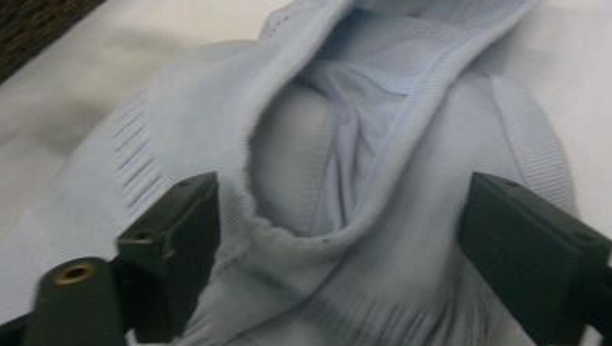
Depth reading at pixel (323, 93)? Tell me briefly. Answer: Pixel (323, 93) has a depth from the camera of 13.2 cm.
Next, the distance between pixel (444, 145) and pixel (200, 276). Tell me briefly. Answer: The 3D distance between pixel (444, 145) and pixel (200, 276) comes to 8.7 cm.
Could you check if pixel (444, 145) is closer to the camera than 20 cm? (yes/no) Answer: yes
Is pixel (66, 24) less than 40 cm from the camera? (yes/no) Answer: yes
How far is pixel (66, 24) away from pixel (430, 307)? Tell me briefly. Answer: In the real scene, pixel (66, 24) and pixel (430, 307) are separated by 36.6 cm, point to point.
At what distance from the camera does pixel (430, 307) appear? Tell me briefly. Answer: The estimated depth of pixel (430, 307) from the camera is 10.2 cm.
